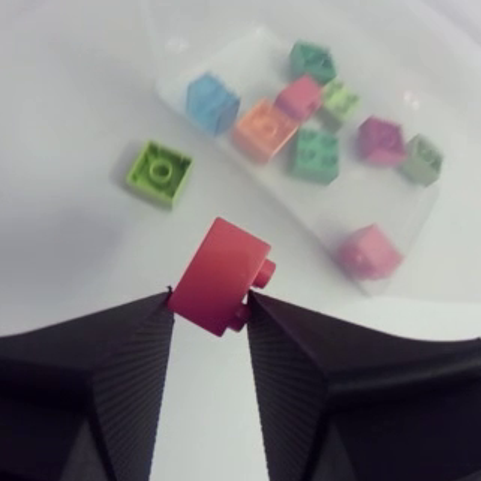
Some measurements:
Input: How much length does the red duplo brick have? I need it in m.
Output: 0.032 m
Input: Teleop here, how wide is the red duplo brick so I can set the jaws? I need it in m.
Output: 0.020 m
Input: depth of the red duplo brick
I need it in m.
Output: 0.101 m
